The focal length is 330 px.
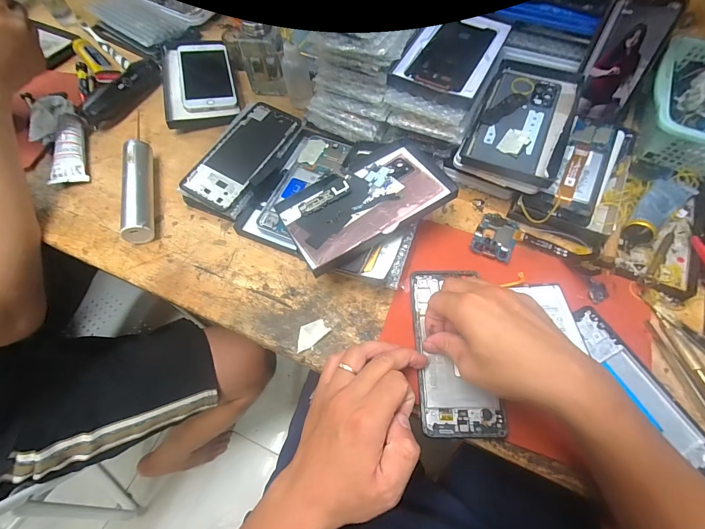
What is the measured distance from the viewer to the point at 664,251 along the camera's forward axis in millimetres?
367

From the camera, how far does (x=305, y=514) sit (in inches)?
9.75

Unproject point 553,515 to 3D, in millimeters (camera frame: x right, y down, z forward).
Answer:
(268, 335, 446)

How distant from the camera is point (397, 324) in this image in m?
0.346

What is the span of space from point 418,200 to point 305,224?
0.125 meters

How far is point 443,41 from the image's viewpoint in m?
0.398

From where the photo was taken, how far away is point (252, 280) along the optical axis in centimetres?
37.5

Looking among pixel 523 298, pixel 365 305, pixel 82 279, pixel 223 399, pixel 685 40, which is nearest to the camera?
pixel 523 298

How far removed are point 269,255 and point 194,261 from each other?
3.42 inches

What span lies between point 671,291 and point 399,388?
31.6 cm

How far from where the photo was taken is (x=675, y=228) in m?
0.385

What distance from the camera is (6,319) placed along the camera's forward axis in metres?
0.368

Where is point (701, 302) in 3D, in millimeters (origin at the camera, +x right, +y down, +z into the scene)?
(366, 40, 350)

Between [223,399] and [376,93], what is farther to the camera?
[223,399]

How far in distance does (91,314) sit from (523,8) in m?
0.864

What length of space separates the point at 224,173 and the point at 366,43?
214mm

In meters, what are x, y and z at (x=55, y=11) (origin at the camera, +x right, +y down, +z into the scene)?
(-0.476, -0.406, 0.535)

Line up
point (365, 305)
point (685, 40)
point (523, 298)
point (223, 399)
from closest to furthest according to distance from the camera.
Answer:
point (523, 298)
point (365, 305)
point (685, 40)
point (223, 399)

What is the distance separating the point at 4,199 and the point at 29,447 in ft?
1.137

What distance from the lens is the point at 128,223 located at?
374mm

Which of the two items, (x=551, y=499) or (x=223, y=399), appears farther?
(x=223, y=399)

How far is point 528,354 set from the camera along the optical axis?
236mm
